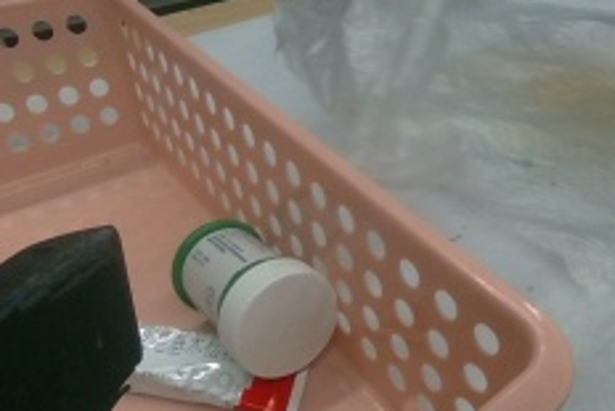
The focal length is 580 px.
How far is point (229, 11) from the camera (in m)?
0.487
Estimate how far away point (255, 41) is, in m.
0.430
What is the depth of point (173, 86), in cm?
25.0
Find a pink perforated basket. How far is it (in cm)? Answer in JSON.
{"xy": [112, 133], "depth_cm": 30.9}
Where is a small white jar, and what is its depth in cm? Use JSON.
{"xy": [258, 290], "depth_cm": 18.2}
